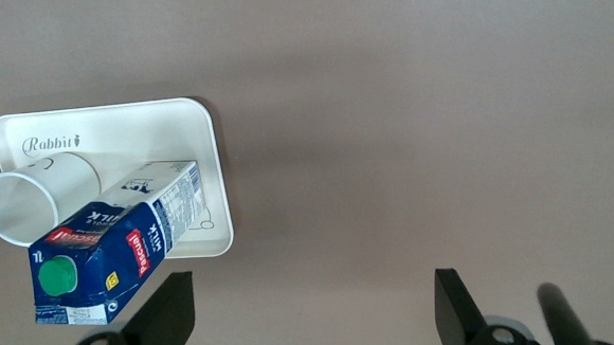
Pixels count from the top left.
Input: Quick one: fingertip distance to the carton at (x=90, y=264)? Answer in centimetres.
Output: 27.7 cm
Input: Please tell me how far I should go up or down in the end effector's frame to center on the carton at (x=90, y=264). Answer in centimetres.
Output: 7.7 cm down
